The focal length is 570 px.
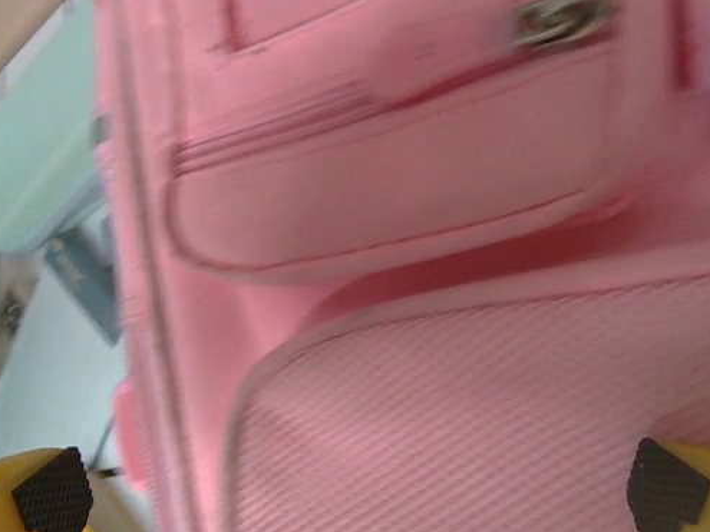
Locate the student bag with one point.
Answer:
(432, 191)

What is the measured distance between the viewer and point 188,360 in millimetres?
156

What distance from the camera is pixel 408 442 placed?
0.12 metres

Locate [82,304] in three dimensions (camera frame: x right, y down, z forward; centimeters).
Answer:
(-14.7, 2.1, 30.1)

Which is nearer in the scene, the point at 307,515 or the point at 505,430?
the point at 505,430

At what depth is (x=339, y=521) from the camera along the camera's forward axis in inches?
4.83

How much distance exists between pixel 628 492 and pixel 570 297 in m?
0.03

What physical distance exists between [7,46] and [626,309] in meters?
0.48

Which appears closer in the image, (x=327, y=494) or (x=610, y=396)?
(x=610, y=396)

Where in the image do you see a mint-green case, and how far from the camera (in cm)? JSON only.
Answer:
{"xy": [38, 161], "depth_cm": 28.8}

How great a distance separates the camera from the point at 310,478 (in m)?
0.13

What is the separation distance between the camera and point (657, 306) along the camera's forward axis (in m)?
0.10

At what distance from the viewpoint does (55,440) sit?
0.982ft

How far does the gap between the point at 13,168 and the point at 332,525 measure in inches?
10.38

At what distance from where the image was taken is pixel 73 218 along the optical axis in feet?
1.04

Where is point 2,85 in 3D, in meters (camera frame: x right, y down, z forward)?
(-0.264, -0.135, 0.416)

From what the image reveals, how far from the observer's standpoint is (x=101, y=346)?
0.28 meters

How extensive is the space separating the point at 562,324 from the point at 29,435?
321 millimetres

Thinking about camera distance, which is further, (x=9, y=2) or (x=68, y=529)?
(x=9, y=2)
